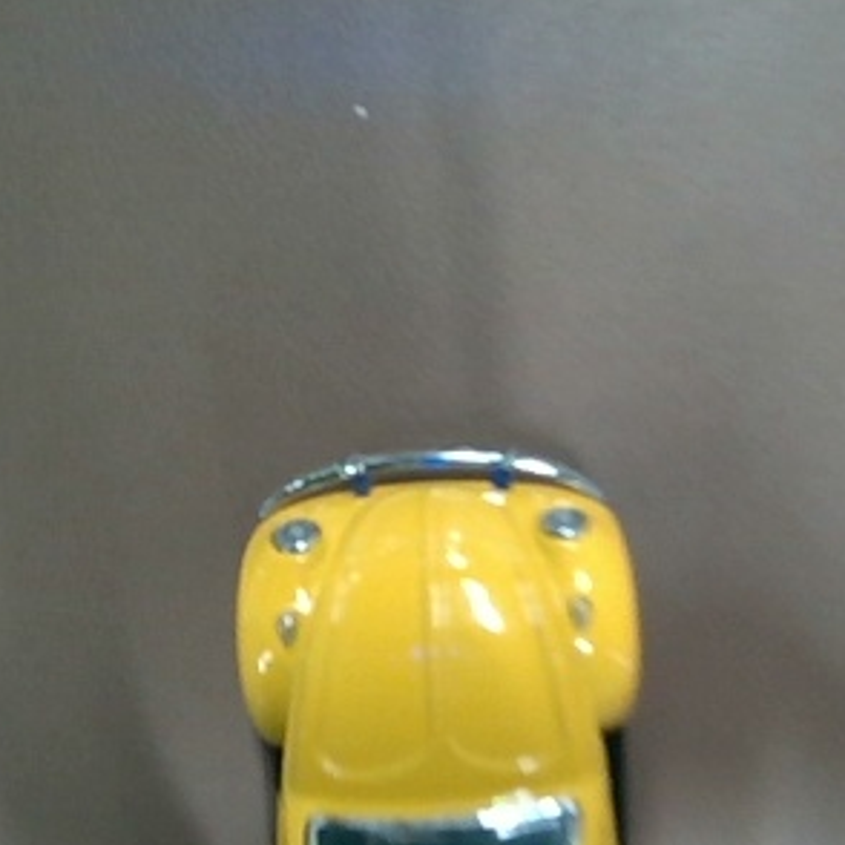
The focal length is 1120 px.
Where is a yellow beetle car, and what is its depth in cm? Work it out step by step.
Pixel: (438, 613)
Edges: (276, 842), (618, 838)
Span in the image = √((618 - 276)² + (842 - 838)²) = 342 px
Physical span ≈ 3.7 cm
Distance from the camera = focal length × physical span / span in the image = 1120 × 3.7 / 342 = 12.1 cm
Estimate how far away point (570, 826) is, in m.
0.118
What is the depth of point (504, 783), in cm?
11.6
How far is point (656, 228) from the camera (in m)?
0.138
